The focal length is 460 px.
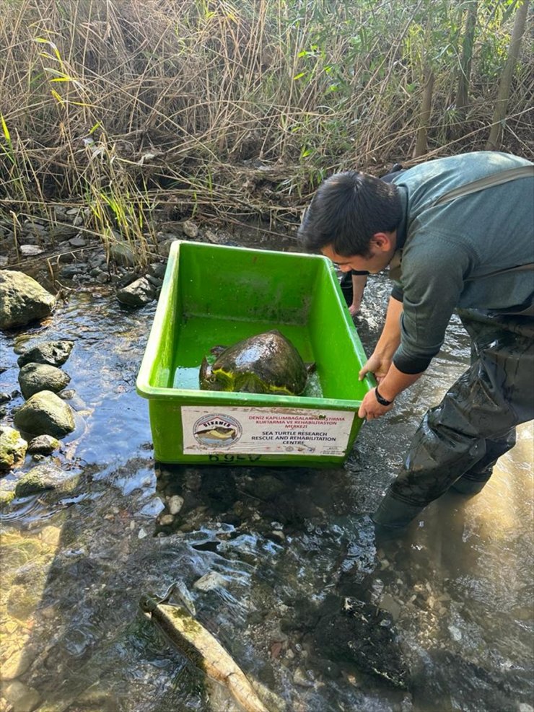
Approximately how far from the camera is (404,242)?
1.63 metres

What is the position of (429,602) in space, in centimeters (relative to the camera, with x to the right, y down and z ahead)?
(71, 108, 203)

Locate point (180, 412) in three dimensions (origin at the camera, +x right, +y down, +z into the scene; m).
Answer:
(-0.39, 0.25, 2.06)

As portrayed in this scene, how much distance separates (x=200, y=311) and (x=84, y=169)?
1.94 meters

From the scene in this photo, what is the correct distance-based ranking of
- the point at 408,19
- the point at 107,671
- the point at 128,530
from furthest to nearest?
the point at 408,19, the point at 128,530, the point at 107,671

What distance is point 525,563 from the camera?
220 centimetres

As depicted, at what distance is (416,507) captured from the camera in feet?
6.86

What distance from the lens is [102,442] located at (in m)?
2.58

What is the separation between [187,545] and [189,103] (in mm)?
4949

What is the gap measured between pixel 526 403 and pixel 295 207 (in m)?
3.58

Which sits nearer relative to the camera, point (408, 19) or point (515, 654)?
point (515, 654)

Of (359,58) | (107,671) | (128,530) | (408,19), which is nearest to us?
(107,671)

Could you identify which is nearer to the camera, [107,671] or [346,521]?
[107,671]

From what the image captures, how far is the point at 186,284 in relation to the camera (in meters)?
3.45

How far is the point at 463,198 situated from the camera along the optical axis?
144 centimetres

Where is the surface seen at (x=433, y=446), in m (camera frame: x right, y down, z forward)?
(0.69, 0.37, 1.91)

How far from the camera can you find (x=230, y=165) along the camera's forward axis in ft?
16.5

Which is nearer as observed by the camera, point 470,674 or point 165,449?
point 470,674

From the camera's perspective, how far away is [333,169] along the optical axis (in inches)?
194

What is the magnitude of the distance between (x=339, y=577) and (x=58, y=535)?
1.29 m

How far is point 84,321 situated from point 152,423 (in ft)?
5.58

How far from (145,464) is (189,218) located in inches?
120

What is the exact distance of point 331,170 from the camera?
495 cm
